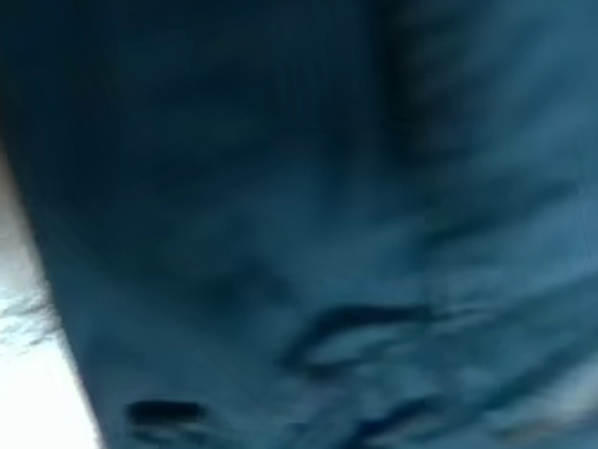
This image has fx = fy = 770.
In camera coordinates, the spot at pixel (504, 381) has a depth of 16.4 cm.
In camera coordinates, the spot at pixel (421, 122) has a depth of 13.1 cm.
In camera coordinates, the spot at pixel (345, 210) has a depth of 12.8 cm.
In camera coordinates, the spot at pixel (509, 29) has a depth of 13.2 cm.
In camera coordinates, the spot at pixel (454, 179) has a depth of 14.0 cm.
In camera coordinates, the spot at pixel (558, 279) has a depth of 16.4 cm.
